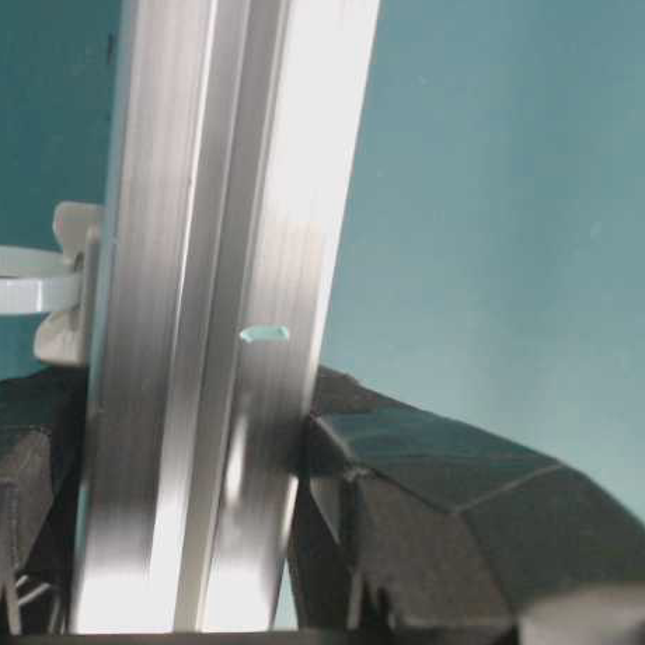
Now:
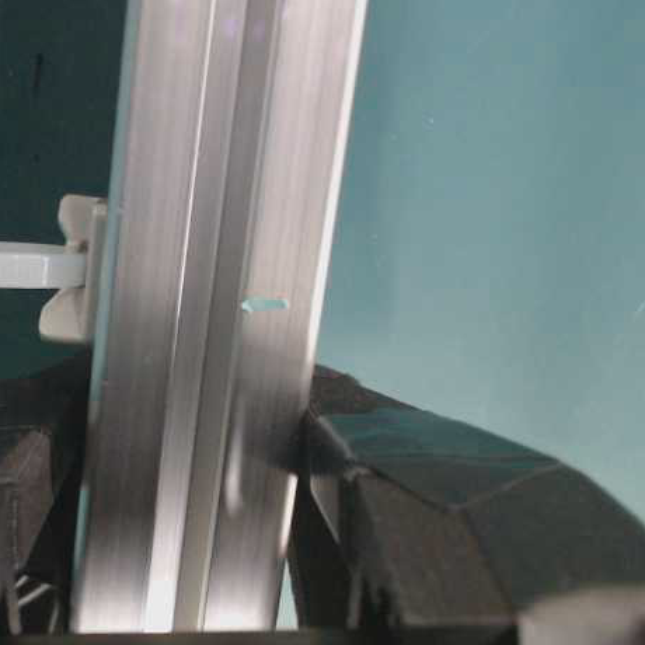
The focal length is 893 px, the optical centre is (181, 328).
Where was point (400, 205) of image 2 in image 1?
[403, 155]
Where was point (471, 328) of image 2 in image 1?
[462, 255]
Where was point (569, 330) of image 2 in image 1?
[543, 255]
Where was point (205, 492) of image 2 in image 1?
moved
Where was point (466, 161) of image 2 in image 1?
[455, 118]
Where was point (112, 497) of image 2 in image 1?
moved
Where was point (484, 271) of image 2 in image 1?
[472, 207]
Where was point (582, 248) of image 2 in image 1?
[552, 188]
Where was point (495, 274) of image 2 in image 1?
[481, 210]
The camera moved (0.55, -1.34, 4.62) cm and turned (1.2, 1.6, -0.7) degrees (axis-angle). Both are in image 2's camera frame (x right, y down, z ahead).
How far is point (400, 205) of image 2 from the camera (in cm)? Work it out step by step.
Same point in image 1: (403, 155)
Lens distortion: small
With the camera's turn undone = (403, 155) rotated by (-1.2, -1.6, 0.7) degrees = (378, 178)
Disparity in y = 178 - 205 = -27 px
Pixels from centre = 178 - 328 = -150 px
Depth = (focal length * move down - pixels from centre * move ahead) / disparity = (893 * (-1.34) - (-150) * 4.62) / (-27) = (-1196.62 - (-693)) / (-27) = -503.62 / (-27) = 18.7 cm
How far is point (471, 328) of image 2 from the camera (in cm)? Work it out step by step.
Same point in image 1: (462, 255)
Lens distortion: small
With the camera's turn undone = (462, 255) rotated by (-1.2, -1.6, 0.7) degrees = (435, 278)
Disparity in y = 278 - 328 = -50 px
Pixels from centre = 278 - 328 = -50 px
Depth = (focal length * move down - pixels from centre * move ahead) / disparity = (893 * (-1.34) - (-50) * 4.62) / (-50) = (-1196.62 - (-231)) / (-50) = -965.62 / (-50) = 19.3 cm
